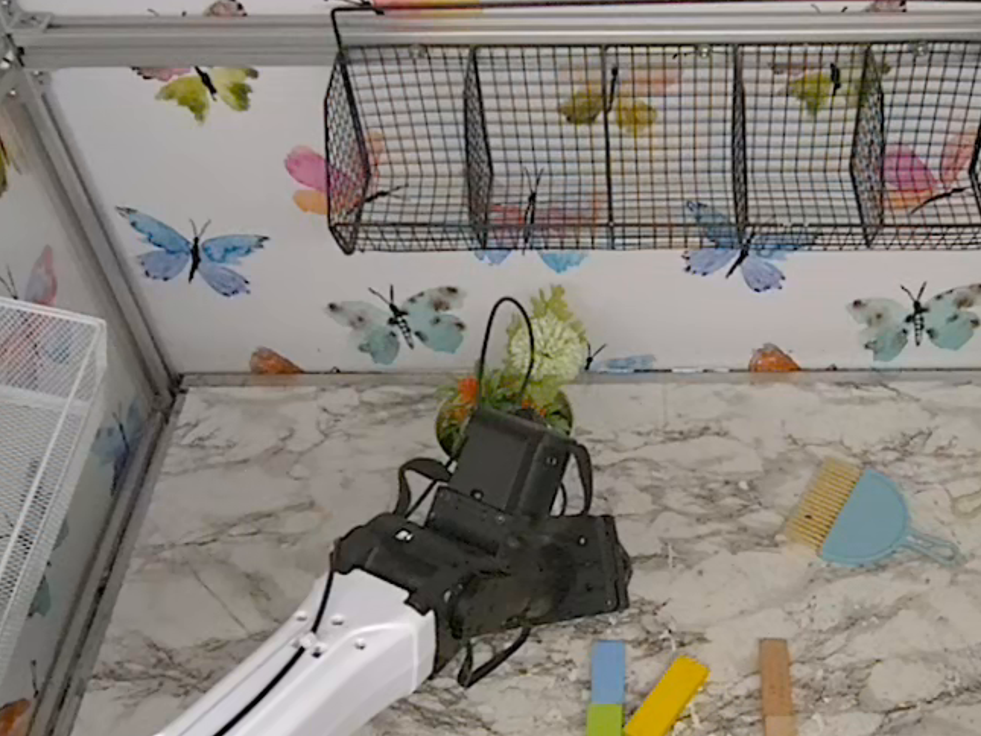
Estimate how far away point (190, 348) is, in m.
1.252
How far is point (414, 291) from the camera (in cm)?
119.9
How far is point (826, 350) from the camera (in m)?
1.260
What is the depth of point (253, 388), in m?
1.252
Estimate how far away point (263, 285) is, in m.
1.183
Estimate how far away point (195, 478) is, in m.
1.160
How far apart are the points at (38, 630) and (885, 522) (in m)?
0.803
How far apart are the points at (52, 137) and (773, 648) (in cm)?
78.2
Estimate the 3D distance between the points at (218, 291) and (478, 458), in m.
0.662
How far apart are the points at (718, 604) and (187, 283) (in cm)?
63.6
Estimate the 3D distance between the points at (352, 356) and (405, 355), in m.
0.058
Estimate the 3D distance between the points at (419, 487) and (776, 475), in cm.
55.8
